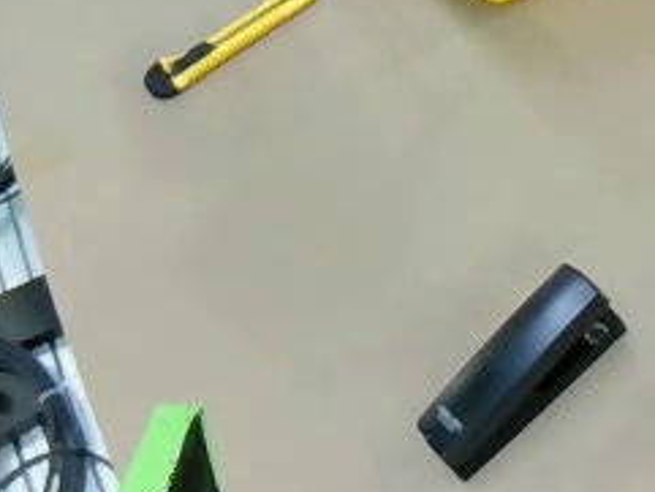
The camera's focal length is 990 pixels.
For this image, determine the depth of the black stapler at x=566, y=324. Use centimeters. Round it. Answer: 47
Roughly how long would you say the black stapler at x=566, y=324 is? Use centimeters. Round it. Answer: 11
